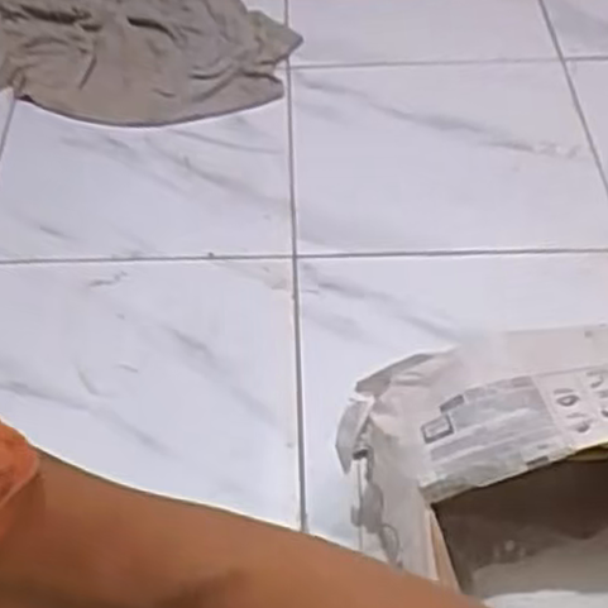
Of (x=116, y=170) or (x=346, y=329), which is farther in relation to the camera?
(x=116, y=170)

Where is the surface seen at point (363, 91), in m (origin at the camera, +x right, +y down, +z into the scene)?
(0.081, -0.294, 1.345)

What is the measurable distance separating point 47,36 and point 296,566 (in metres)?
1.359

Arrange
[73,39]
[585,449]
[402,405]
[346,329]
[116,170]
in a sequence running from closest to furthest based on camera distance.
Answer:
1. [585,449]
2. [402,405]
3. [346,329]
4. [116,170]
5. [73,39]

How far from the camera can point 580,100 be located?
133.9 cm

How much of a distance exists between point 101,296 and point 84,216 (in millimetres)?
142

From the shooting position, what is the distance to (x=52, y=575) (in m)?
0.253

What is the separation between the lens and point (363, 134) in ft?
4.276

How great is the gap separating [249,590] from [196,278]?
0.868m

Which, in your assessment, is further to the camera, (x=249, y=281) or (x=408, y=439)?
(x=249, y=281)

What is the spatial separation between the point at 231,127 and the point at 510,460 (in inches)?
27.15

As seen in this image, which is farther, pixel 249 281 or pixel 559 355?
pixel 249 281

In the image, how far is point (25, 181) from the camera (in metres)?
1.244

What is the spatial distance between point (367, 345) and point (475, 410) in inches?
10.54

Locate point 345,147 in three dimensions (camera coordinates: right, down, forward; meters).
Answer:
(0.055, -0.208, 1.289)

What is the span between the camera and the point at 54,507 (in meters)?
0.260

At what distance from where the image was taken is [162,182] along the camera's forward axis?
1.247m

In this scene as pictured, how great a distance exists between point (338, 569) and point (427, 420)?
0.559m

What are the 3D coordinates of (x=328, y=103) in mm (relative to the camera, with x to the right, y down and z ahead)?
(32, -279, 1346)

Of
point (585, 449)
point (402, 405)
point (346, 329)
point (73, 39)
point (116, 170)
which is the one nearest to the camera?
point (585, 449)

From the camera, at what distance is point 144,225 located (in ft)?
3.844

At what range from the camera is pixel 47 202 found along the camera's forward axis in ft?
3.956

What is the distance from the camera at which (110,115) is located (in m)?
1.318
